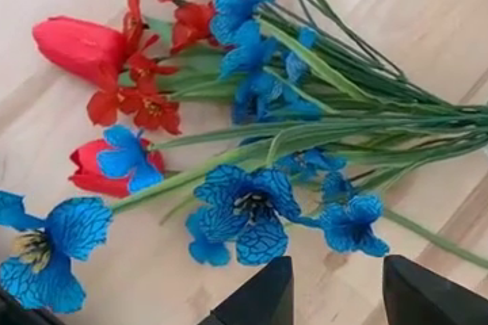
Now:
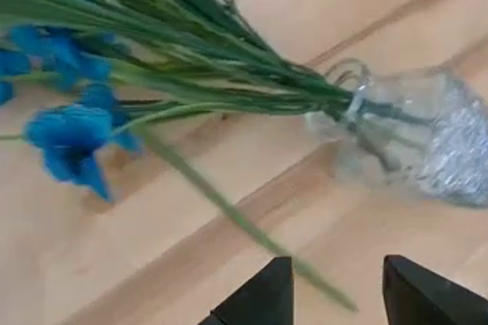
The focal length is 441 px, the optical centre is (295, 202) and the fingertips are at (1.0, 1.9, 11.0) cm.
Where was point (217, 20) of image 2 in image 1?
[396, 94]
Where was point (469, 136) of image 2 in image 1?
out of view
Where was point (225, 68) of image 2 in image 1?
[416, 130]
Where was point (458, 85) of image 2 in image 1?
out of view
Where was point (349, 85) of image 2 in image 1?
out of view
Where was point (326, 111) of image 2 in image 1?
out of view
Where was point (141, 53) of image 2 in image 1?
[353, 139]
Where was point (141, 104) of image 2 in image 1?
[364, 177]
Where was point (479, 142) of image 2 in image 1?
out of view
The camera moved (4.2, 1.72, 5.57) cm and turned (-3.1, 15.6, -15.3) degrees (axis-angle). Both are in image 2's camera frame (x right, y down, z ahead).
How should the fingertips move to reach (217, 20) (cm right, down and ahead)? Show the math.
Match in image 1: (396, 94)
Lens distortion: small
Without the rotation = (396, 94) rotated by (3.1, -15.6, 15.3) degrees = (304, 87)
Disparity in x = 304 - 217 = 87 px
Pixels from centre = 304 - 295 = 9 px
Depth = (focal length × move right - pixels from centre × move ahead) / disparity = (441 × 4.2 - 9 × 5.57) / 87 = (1852.2 - 50.13) / 87 = 1802.07 / 87 = 20.7 cm
Right of the camera = (x - centre x) × depth / focal length = (217 - 295) × 20.7 / 441 = -3.7 cm
Down from the camera = (y - centre y) × depth / focal length = (20 - 202) × 20.7 / 441 = -8.5 cm
From the fingertips = (right, down, depth) - fingertips = (-3.7, -8.5, 20.7) - (1.0, 1.9, 11.0) = (-4.7, -10.4, 9.7) cm
Would closing now pinch that exact spot? no
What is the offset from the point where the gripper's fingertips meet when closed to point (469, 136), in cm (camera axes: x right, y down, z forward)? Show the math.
Match in image 1: out of view, so can't triangulate
Estimated depth ≈ 24.0 cm
Right of the camera = (x - centre x) × depth / focal length = (469 - 295) × 24.0 / 441 = 9.5 cm
Down from the camera = (y - centre y) × depth / focal length = (136 - 202) × 24.0 / 441 = -3.6 cm
From the fingertips = (right, down, depth) - fingertips = (9.5, -3.6, 24.0) - (1.0, 1.9, 11.0) = (8.5, -5.5, 13.0) cm
Would closing now pinch that exact spot? no
